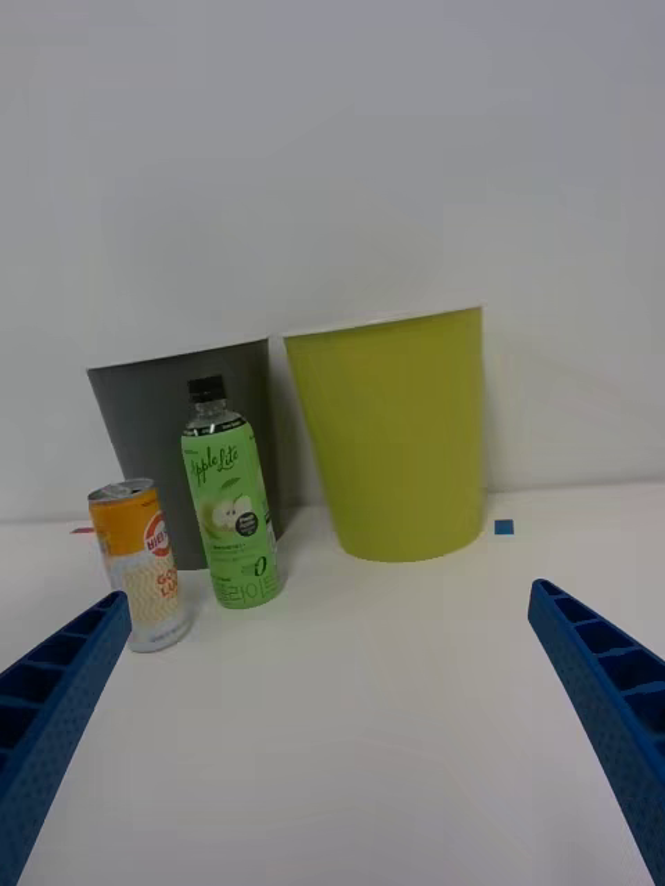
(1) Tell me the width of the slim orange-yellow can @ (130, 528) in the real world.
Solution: 2.0 inches
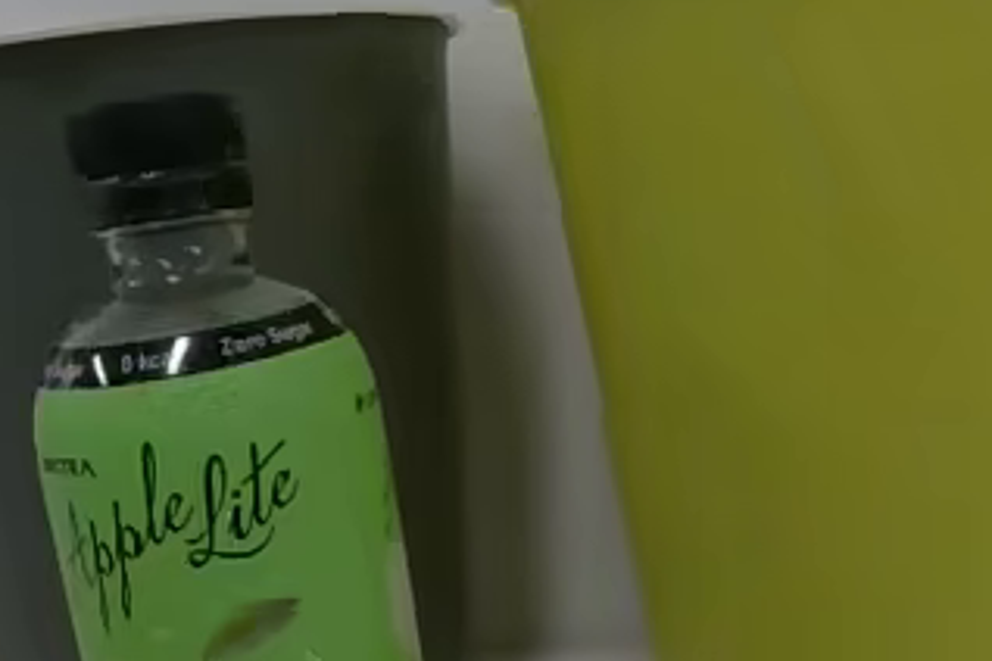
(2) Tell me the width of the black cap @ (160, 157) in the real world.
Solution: 0.8 inches
